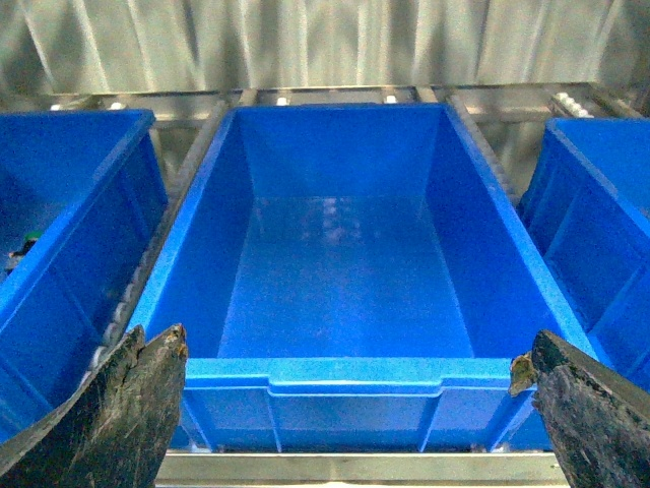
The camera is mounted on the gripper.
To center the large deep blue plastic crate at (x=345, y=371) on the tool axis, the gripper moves 0.2 in right and 6.1 in down.
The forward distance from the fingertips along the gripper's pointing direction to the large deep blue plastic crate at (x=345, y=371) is 5.3 in.
